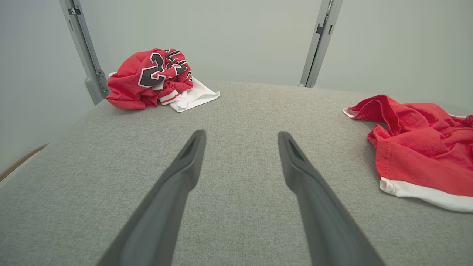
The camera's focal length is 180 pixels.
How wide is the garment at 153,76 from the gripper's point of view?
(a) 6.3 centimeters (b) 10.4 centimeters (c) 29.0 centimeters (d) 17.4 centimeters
b
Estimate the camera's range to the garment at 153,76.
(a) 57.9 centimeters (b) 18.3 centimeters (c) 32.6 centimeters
c
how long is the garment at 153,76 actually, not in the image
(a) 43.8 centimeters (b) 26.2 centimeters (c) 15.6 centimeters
c
